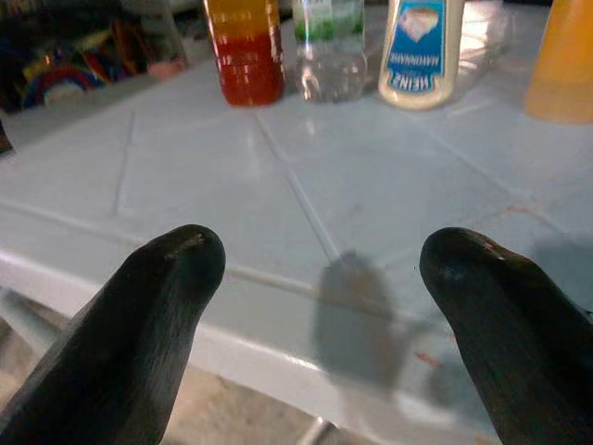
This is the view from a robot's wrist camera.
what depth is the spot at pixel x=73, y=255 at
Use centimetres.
20.9
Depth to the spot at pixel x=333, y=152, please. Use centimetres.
27.0
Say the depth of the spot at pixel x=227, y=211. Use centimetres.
22.4
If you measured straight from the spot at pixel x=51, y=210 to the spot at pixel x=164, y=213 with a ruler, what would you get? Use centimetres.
8.2
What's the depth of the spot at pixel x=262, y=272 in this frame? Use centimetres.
18.2
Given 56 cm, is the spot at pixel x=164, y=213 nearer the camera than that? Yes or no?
yes
